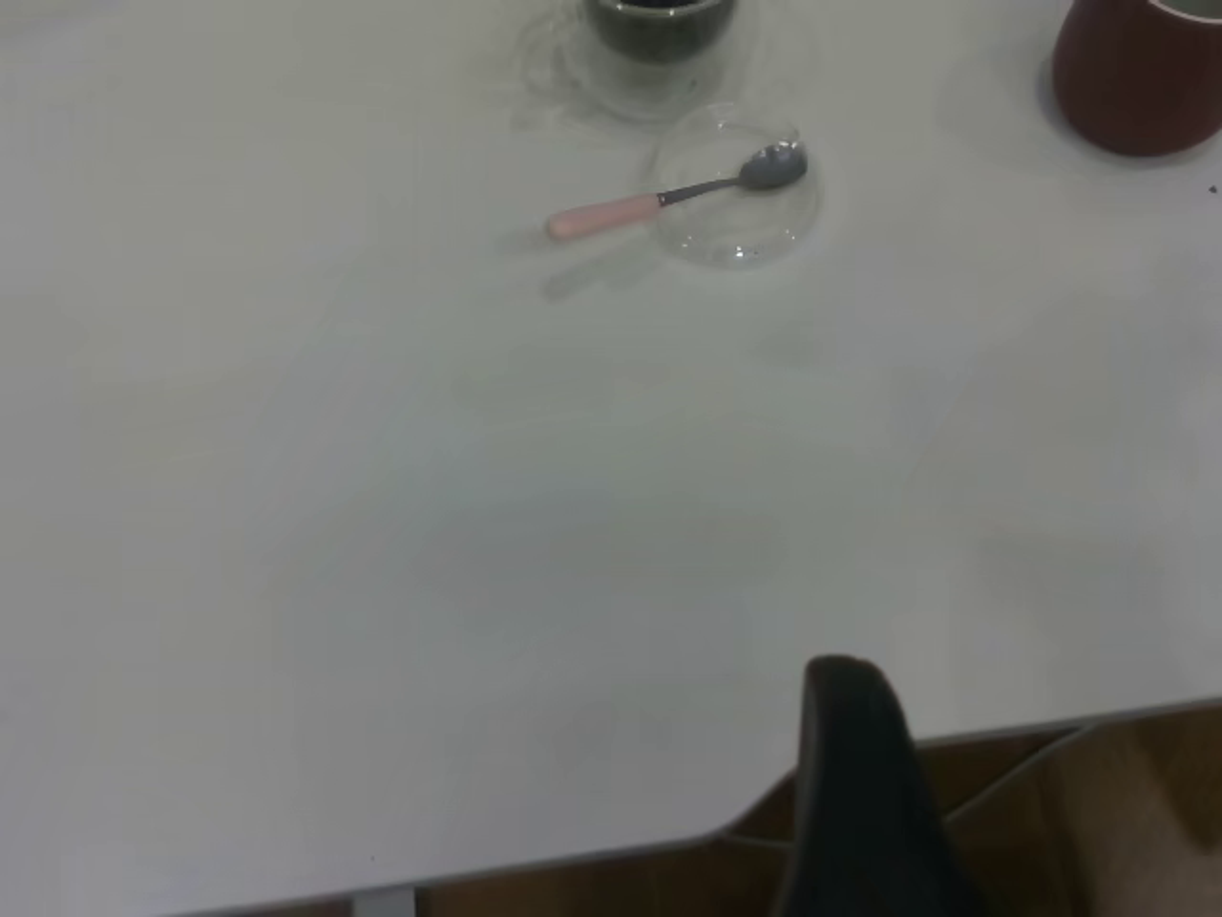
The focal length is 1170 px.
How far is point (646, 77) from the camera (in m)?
0.578
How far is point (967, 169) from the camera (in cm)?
57.3
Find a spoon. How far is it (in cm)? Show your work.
Pixel: (778, 163)
Edges: (553, 237), (804, 157)
Size in the image = √((804 - 553)² + (237 - 157)²) = 263 px
True size ≈ 12.9 cm
Distance = focal length · true size / size in the image = 1170 · 12.9 / 263 = 57.4 cm
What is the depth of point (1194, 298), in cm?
53.8
